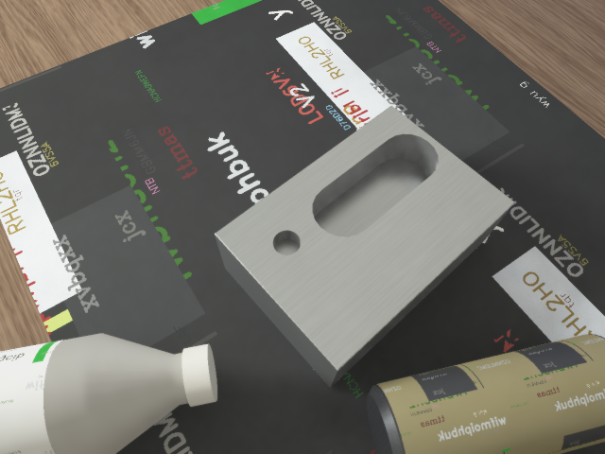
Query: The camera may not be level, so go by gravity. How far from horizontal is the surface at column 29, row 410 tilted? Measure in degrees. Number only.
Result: 15
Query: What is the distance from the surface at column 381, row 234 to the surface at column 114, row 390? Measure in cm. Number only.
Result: 16.0
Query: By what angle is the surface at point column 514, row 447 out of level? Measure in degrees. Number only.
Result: 43
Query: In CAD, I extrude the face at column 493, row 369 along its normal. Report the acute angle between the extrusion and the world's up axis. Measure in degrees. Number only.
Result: 44
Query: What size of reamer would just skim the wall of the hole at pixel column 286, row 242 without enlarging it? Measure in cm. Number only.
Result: 1.6
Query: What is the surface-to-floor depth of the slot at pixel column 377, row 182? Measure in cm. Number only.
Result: 2.6
